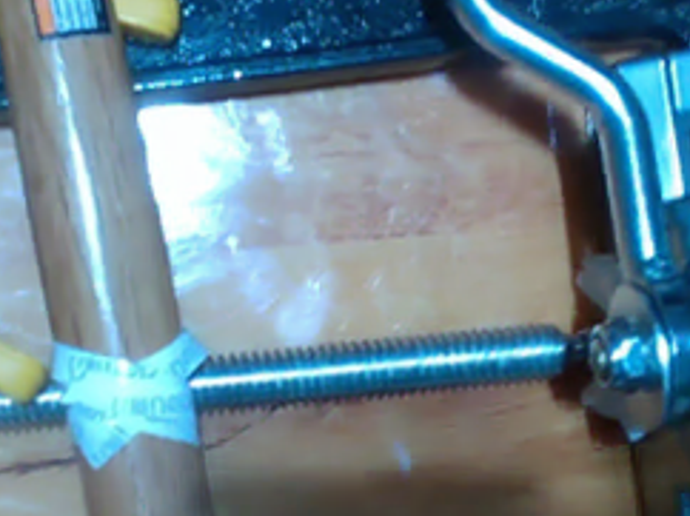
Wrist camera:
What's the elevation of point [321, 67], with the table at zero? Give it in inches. 0.6 in
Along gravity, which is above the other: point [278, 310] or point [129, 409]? point [129, 409]
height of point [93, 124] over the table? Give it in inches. 1.8 in
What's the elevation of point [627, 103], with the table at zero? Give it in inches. 2.0 in
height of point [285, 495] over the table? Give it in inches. 0.0 in
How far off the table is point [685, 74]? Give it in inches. 1.4 in
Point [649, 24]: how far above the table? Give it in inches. 0.7 in
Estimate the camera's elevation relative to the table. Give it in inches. 14.3 in
